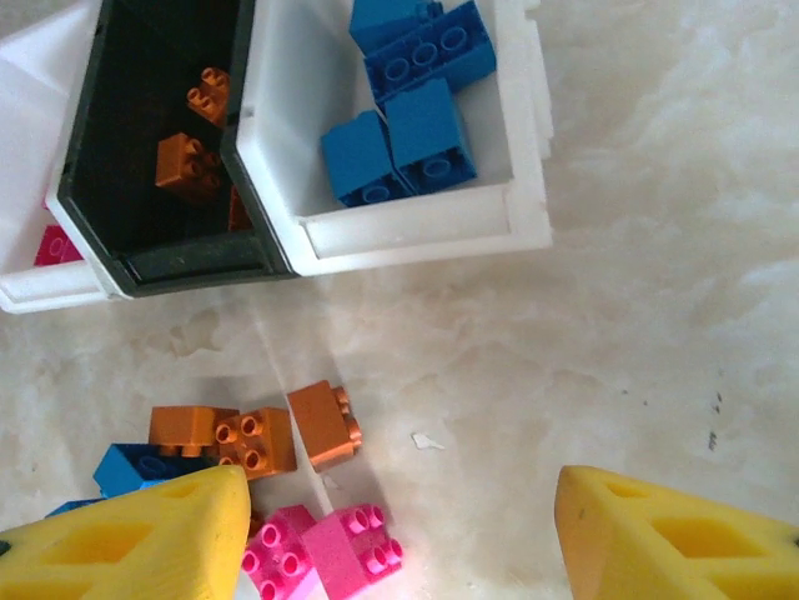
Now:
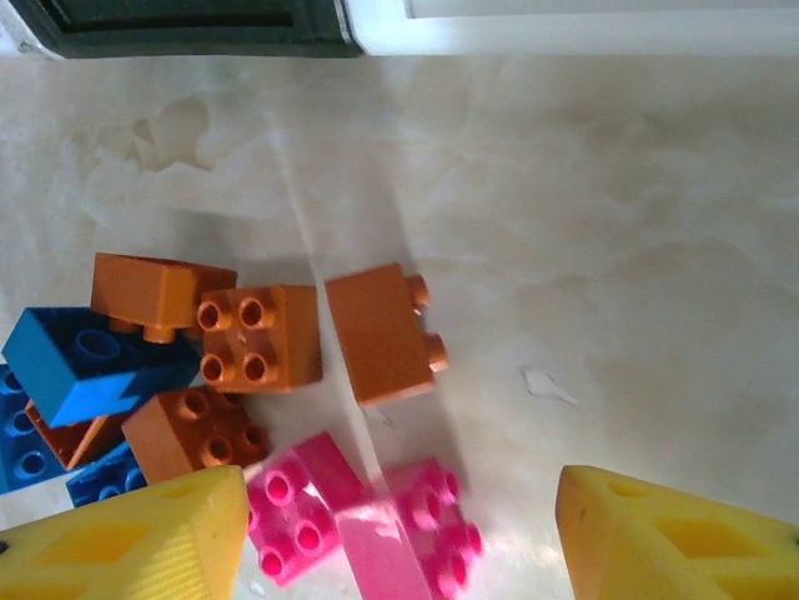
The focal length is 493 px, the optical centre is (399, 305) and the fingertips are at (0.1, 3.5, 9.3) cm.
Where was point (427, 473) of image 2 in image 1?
[361, 506]
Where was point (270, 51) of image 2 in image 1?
[252, 280]
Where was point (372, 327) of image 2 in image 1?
[314, 416]
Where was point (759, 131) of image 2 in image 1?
[501, 285]
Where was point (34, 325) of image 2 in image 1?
[116, 453]
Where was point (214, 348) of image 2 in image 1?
[226, 454]
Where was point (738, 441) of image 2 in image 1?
[528, 449]
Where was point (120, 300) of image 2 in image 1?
[167, 432]
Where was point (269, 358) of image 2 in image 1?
[260, 452]
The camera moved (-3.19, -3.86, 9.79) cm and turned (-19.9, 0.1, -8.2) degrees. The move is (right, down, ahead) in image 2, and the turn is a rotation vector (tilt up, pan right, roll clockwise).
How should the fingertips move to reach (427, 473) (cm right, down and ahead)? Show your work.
In image 1: (361, 506)
Lens distortion: small
Corrected for the turn = (361, 506) rotated by (19.9, -0.1, 8.2) degrees = (348, 318)
Shift in y = 318 - 473 = -155 px
Pixels from centre = 318 - 305 = 13 px
Depth = (focal length * move down - pixels from centre * move ahead) / shift = (493 * (-3.86) - 13 * 9.79) / (-155) = (-1902.98 - 127.27) / (-155) = -2030.25 / (-155) = 13.1 cm
Right of the camera = (x - centre x) * depth / focal length = (427 - 399) * 13.1 / 493 = 0.7 cm
Down from the camera = (y - centre y) * depth / focal length = (473 - 305) * 13.1 / 493 = 4.5 cm
From the fingertips = (right, down, depth) - fingertips = (0.7, 4.5, 13.1) - (0.1, 3.5, 9.3) = (0.6, 1.0, 3.8) cm
Between the fingers? no
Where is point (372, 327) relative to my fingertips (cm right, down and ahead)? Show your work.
In image 1: (314, 416)
Lens distortion: small
Corrected for the turn = (314, 416) rotated by (19.9, -0.1, 8.2) degrees = (312, 230)
Shift in y = 230 - 327 = -97 px
Pixels from centre = 230 - 305 = -75 px
Depth = (focal length * move down - pixels from centre * move ahead) / shift = (493 * (-3.86) - (-75) * 9.79) / (-97) = (-1902.98 - (-734.25)) / (-97) = -1168.73 / (-97) = 12.0 cm
Right of the camera = (x - centre x) * depth / focal length = (372 - 399) * 12.0 / 493 = -0.7 cm
Down from the camera = (y - centre y) * depth / focal length = (327 - 305) * 12.0 / 493 = 0.5 cm
From the fingertips = (right, down, depth) - fingertips = (-0.7, 0.5, 12.0) - (0.1, 3.5, 9.3) = (-0.8, -3.0, 2.7) cm
Between the fingers? no
